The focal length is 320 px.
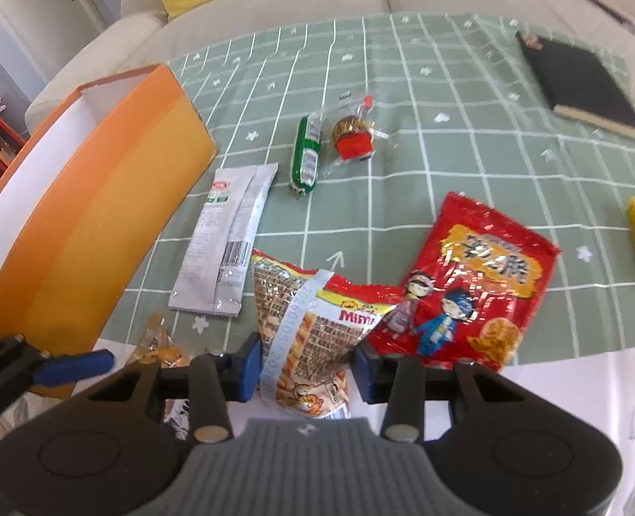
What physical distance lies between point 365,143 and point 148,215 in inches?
7.80

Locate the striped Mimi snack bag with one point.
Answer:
(312, 344)

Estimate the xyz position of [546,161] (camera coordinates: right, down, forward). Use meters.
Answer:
(0.204, -0.086, 0.226)

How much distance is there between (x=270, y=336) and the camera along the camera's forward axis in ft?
0.43

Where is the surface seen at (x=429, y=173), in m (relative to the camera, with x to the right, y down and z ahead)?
(0.090, -0.068, 0.244)

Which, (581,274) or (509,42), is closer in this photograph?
(581,274)

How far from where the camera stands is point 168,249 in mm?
269

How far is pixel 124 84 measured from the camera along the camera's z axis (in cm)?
26.5

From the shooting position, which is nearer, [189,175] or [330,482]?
[330,482]

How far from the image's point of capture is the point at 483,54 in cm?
32.0

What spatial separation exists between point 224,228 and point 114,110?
134mm

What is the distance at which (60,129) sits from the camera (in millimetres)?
300

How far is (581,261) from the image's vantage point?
0.18 m

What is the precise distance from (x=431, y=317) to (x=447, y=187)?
11.7 cm

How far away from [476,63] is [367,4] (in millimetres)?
316

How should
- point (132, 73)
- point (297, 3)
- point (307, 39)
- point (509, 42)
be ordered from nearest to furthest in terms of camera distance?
point (132, 73), point (509, 42), point (307, 39), point (297, 3)

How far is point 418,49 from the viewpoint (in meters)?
0.35

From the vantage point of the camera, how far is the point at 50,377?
137 millimetres
